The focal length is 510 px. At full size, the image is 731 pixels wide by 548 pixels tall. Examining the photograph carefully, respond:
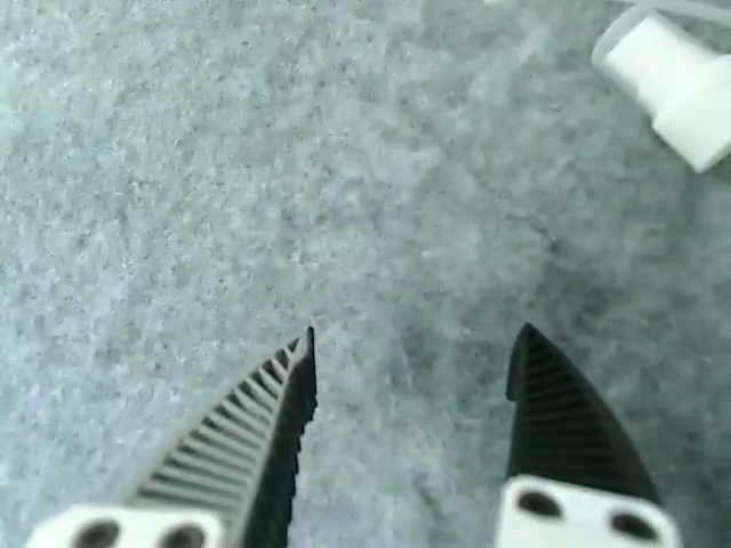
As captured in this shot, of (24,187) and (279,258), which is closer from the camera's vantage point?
(279,258)

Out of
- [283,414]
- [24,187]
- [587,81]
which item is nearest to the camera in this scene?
[283,414]

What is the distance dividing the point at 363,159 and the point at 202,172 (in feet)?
0.20

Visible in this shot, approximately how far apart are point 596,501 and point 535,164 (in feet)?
0.32

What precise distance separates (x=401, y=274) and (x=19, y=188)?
163mm

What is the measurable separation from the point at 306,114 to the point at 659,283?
0.382 ft

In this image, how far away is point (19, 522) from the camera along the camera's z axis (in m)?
0.18

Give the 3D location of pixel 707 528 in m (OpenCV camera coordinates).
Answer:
(0.082, 0.059, 0.122)

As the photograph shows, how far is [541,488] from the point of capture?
0.248 feet

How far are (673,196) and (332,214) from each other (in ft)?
0.31

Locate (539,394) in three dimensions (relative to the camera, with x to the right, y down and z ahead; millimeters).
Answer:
(35, 23, 103)

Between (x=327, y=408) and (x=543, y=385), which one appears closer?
(x=543, y=385)

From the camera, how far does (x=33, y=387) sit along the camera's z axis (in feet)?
0.62

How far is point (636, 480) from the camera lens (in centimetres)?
8.1

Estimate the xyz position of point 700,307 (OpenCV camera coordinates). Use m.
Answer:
(0.084, 0.007, 0.129)

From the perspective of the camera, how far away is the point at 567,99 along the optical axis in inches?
5.73

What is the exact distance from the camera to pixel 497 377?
140 mm

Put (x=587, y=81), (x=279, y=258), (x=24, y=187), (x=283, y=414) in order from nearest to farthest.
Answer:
(x=283, y=414), (x=587, y=81), (x=279, y=258), (x=24, y=187)

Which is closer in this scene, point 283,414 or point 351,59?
point 283,414

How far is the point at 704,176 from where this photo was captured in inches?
5.22

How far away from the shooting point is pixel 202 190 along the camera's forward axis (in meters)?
0.18

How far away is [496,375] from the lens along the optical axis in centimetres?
14.1

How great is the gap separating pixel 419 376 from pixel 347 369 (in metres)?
0.02
